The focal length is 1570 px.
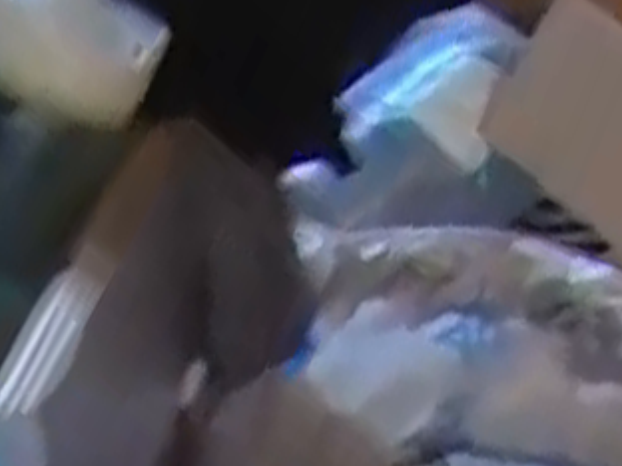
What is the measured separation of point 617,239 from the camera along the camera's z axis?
201.7 cm

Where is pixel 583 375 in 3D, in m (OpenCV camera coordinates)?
(0.173, 0.091, 1.023)

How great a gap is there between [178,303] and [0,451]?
0.226 meters

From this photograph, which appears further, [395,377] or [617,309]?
[395,377]

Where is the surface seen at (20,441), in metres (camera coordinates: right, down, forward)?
(-0.085, 0.061, 0.455)

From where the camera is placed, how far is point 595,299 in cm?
99.0

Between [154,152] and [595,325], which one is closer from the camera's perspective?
[154,152]

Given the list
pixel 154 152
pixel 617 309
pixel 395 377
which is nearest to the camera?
pixel 154 152

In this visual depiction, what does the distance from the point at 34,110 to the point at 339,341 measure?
51.9 cm

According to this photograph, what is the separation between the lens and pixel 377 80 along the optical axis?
2.244m

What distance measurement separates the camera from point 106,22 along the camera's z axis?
57.9 centimetres

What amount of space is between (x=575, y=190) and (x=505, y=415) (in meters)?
0.926

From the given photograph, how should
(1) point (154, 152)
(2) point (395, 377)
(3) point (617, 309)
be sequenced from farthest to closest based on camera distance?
(2) point (395, 377) → (3) point (617, 309) → (1) point (154, 152)

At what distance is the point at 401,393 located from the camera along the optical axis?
1096 mm

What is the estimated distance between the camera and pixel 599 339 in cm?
99.1

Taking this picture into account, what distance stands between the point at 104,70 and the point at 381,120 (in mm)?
1737

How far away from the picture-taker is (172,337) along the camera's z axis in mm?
685

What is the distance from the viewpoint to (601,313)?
99.1 cm

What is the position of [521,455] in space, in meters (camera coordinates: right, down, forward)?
(0.142, 0.150, 1.079)

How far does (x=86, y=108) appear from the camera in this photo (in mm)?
575

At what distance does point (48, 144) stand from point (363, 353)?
46.9 centimetres

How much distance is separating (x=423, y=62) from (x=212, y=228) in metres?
1.525

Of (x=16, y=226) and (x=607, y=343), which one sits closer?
(x=16, y=226)
